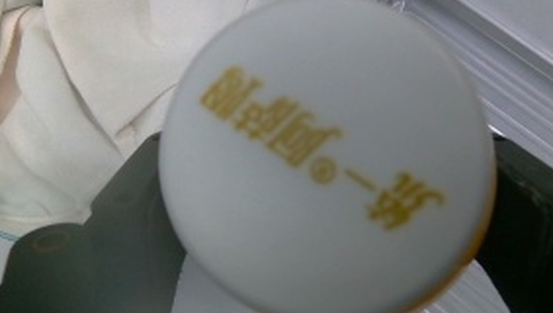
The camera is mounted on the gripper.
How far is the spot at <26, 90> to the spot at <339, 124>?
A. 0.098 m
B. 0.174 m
B. 0.174 m
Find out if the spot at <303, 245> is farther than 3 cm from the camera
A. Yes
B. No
A. Yes
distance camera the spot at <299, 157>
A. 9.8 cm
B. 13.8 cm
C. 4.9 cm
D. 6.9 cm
D. 6.9 cm
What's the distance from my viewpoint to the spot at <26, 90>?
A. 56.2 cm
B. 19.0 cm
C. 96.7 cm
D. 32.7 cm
B. 19.0 cm
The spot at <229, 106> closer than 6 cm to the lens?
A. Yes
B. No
B. No
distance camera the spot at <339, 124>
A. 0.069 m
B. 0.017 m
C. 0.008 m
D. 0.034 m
A. 0.069 m
